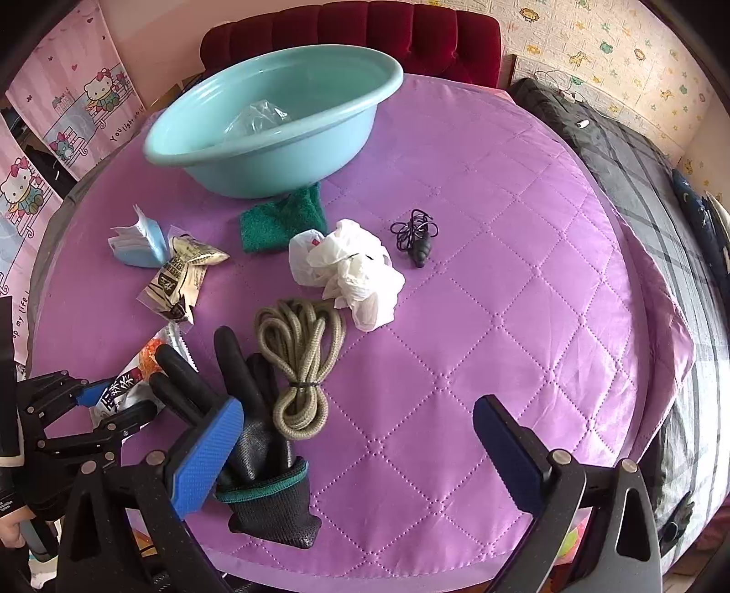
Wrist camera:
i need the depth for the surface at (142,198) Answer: About 27.5 cm.
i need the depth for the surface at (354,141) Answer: About 22.1 cm.
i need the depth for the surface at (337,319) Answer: About 17.9 cm.
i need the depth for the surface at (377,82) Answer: About 21.3 cm.
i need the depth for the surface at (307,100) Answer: About 29.2 cm.
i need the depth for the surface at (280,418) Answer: About 14.5 cm.
